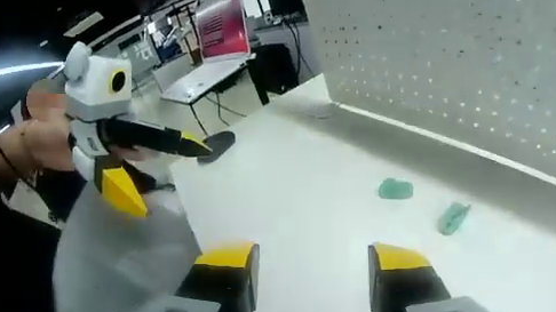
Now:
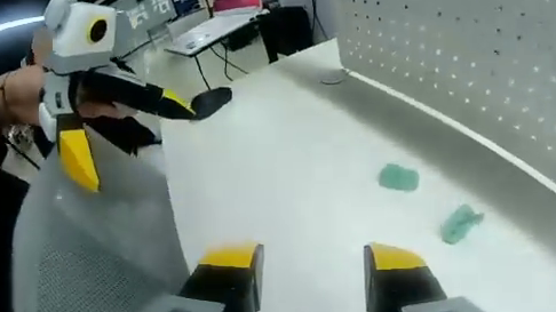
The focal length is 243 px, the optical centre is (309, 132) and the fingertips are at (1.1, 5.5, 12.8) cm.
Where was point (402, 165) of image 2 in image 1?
[397, 179]
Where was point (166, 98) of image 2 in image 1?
[185, 139]
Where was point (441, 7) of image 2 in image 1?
[412, 38]
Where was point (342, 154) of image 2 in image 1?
[343, 177]
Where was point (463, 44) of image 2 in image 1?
[435, 67]
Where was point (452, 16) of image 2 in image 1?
[423, 44]
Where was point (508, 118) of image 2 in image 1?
[483, 123]
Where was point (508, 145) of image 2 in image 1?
[487, 146]
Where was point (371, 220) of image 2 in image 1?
[371, 225]
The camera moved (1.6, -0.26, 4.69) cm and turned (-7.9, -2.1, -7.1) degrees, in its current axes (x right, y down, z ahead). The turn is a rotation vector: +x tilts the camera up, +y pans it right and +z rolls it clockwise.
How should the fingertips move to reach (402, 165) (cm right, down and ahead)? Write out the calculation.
Match in image 1: (397, 179)
Lens distortion: small
Without the rotation = (397, 179) rotated by (7.9, 2.1, 7.1) degrees = (401, 156)
Shift in y = 156 - 165 = -9 px, too small to triangulate
Depth by eye ~ 27.2 cm
Right of the camera ~ 11.0 cm
Down from the camera ~ 4.0 cm
From the fingertips = (right, down, depth) - fingertips = (11.0, 4.0, 27.2) - (1.1, 5.5, 12.8) = (9.9, -1.5, 14.4) cm
If I closed now, would that point be between the fingertips? no
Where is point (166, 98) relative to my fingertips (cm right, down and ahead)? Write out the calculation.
Match in image 1: (185, 139)
Lens distortion: too large to triangulate
Depth by eye ~ 22.6 cm
Right of the camera ~ -15.4 cm
Down from the camera ~ -3.6 cm
From the fingertips = (right, down, depth) - fingertips = (-15.4, -3.6, 22.6) - (1.1, 5.5, 12.8) = (-16.5, -9.1, 9.8) cm
If I closed now, would that point be between the fingertips? no
